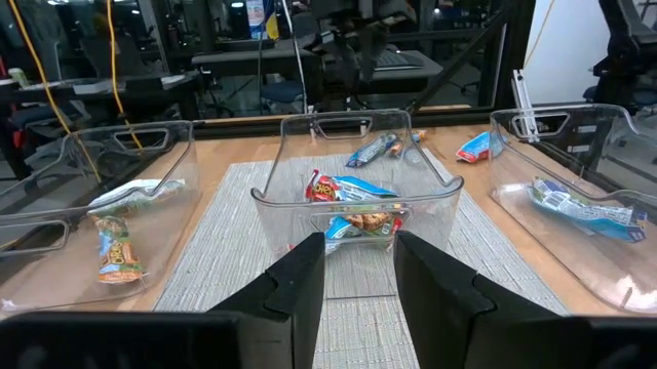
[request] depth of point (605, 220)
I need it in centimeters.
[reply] Around 33.6 cm.
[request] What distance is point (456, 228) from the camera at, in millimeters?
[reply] Around 390 mm.
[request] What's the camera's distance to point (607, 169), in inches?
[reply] Around 18.7 in.
